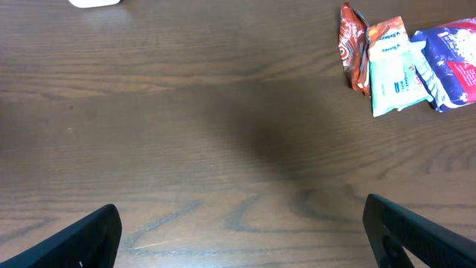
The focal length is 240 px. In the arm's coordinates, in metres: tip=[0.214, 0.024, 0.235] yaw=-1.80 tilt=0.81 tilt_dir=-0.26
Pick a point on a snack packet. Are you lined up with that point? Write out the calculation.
Snack packet: at (447, 62)
Spot straight below the gripper: (229, 226)
Error right in the image ≈ 0.319 m
Error up in the image ≈ 0.229 m
Image right, in the arm's axes = (cos(yaw), sin(yaw)) = (cos(-1.80), sin(-1.80)) = (-0.227, -0.974)
Image up, in the arm's axes = (-sin(yaw), cos(yaw)) = (0.974, -0.227)
Move = error right × image right + error up × image up = 0.319 × (-0.227, -0.974) + 0.229 × (0.974, -0.227) = (0.151, -0.363) m
New position = tip + move = (0.214, 0.024) + (0.151, -0.363) = (0.365, -0.339) m
Distance to move = √(0.151² + (-0.363)²) = 0.393 m
Lined up (within 0.02 m)? 0.393 ≥ 0.02, so no
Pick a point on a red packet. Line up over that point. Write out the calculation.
Red packet: at (354, 24)
Spot straight below the gripper: (229, 226)
Error right in the image ≈ 0.207 m
Error up in the image ≈ 0.322 m
Image right, in the arm's axes = (cos(yaw), sin(yaw)) = (cos(-1.80), sin(-1.80)) = (-0.227, -0.974)
Image up, in the arm's axes = (-sin(yaw), cos(yaw)) = (0.974, -0.227)
Move = error right × image right + error up × image up = 0.207 × (-0.227, -0.974) + 0.322 × (0.974, -0.227) = (0.267, -0.275) m
New position = tip + move = (0.214, 0.024) + (0.267, -0.275) = (0.481, -0.251) m
Distance to move = √(0.267² + (-0.275)²) = 0.383 m
Lined up to begin with (within 0.02 m)? 0.383 ≥ 0.02, so no
